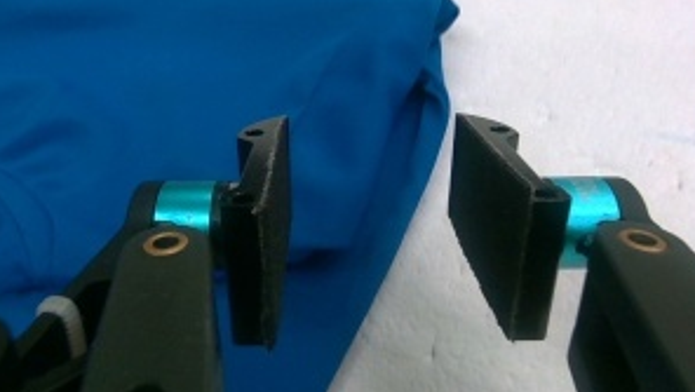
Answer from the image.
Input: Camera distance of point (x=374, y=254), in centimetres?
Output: Approx. 14.1 cm.
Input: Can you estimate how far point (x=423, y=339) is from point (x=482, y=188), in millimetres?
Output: Approx. 47 mm.
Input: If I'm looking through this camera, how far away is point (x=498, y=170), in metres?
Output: Approx. 0.089 m.
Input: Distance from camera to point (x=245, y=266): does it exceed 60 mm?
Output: Yes.
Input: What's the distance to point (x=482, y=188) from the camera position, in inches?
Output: Approx. 3.8 in.
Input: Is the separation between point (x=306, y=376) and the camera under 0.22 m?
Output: Yes.
